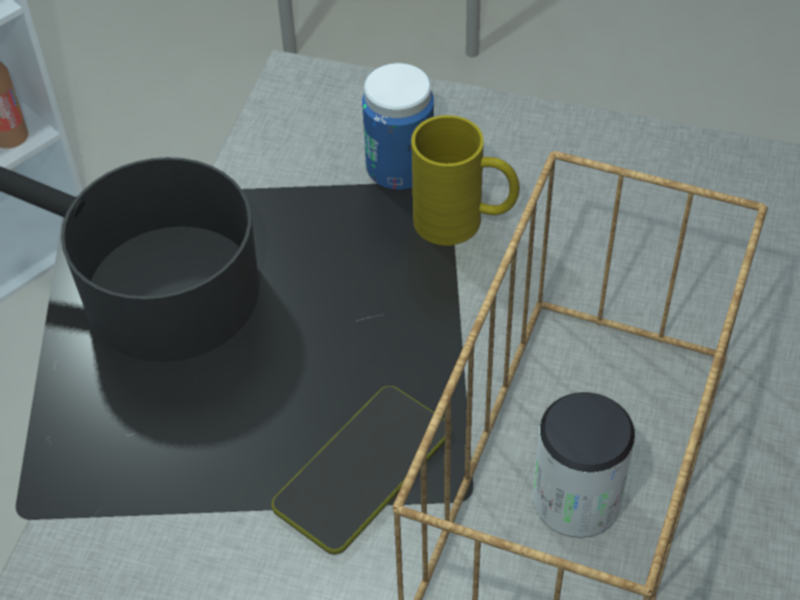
(1) Looking at this photo, what's the depth of the mug at pixel (455,185), in cm? No need to be exact. Answer in JSON.
Solution: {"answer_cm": 126}
(2) Is the pot at pixel (156,253) more than 200 cm from where the picture was taken? Answer in JSON.
Solution: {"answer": false}
(3) Depth to the jar at pixel (394,121), please. (in cm) No need to be exact. Answer in JSON.
Solution: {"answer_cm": 130}
(4) What's the distance to the phone at pixel (357,471) from the camera position, in cm? No need to be exact. Answer in JSON.
Solution: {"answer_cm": 116}
(5) Looking at this photo, what's the depth of the spot at (492,287), in cm? No need to be exact. Answer in JSON.
Solution: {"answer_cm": 103}
(6) What's the depth to the spot at (777,14), in cm? No need to be exact. Answer in JSON.
Solution: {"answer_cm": 291}
